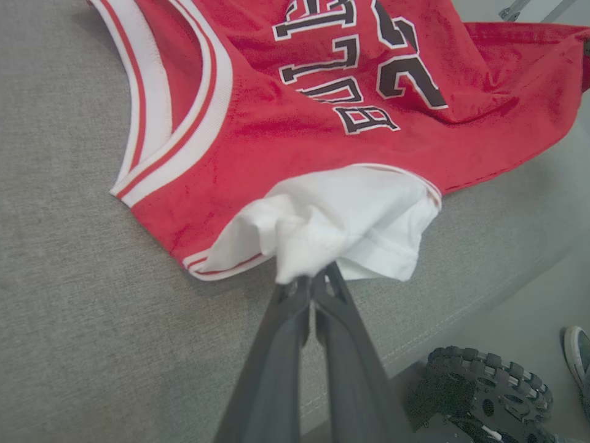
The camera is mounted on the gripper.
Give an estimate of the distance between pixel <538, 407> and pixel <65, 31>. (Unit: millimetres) I'd say 688 millimetres.
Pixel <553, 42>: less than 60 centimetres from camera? yes
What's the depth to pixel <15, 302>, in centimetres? Close to 14.1 centimetres.
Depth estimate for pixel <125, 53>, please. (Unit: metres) It's 0.182 metres away.
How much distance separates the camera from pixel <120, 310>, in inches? It's about 6.1 inches away.
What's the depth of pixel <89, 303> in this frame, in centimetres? Looks like 15.0 centimetres.
